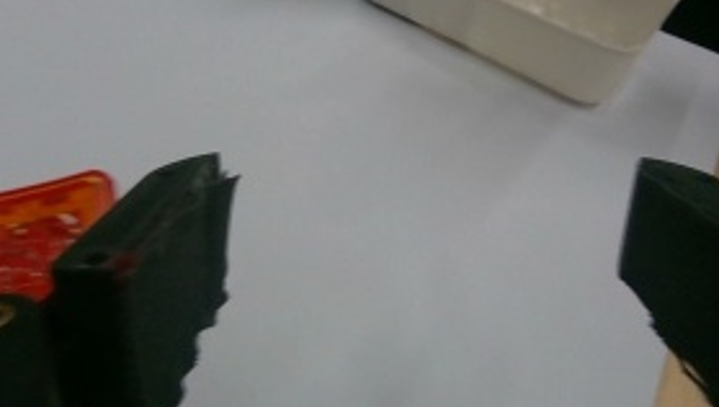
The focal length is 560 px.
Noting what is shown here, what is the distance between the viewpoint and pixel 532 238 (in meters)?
0.285

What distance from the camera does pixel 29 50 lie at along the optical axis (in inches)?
12.53

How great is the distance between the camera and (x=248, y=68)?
0.347m

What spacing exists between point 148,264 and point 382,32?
375 millimetres

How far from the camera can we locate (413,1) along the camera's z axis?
415mm

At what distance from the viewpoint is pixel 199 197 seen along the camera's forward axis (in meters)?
0.082

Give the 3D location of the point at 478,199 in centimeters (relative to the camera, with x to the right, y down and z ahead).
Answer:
(6.4, -0.2, 29.9)

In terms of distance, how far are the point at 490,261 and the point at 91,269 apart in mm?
226

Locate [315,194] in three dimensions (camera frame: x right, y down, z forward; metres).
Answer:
(-0.021, -0.005, 0.279)

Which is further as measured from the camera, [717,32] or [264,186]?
[717,32]

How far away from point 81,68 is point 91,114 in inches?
1.70

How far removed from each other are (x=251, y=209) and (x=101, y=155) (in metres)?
0.077

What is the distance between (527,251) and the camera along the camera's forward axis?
278 mm

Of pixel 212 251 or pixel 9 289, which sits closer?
pixel 212 251

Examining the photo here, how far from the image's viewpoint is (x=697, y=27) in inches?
26.22

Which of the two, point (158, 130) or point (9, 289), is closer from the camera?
point (9, 289)

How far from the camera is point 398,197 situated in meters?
0.288

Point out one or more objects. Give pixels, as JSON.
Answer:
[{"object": "white bin", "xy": [586, 19]}]
